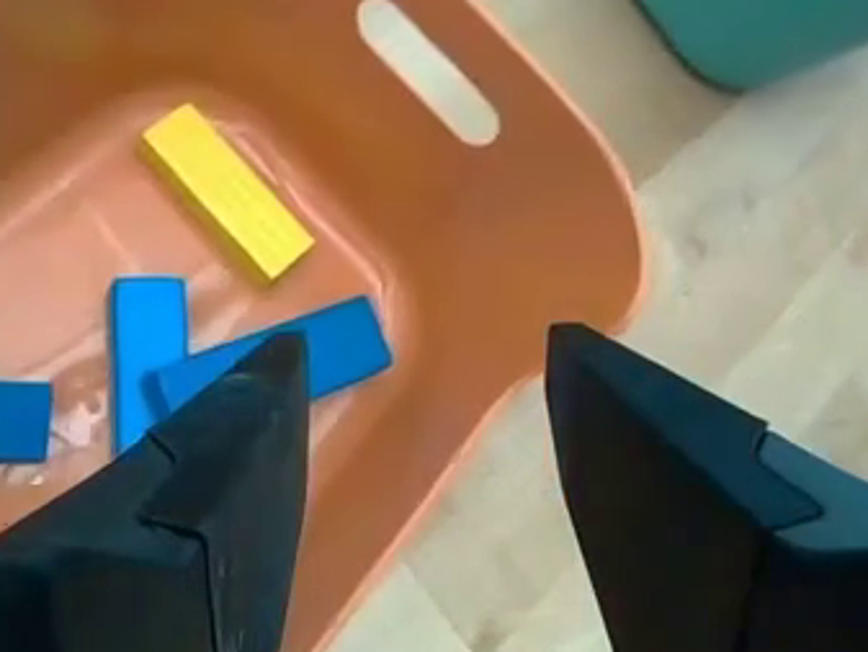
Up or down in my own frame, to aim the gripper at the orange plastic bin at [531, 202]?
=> down
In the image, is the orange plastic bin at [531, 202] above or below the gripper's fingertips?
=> above
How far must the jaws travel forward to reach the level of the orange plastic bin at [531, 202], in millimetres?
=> 158mm
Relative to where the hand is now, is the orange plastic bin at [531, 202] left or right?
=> right
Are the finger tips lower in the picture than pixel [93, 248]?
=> yes
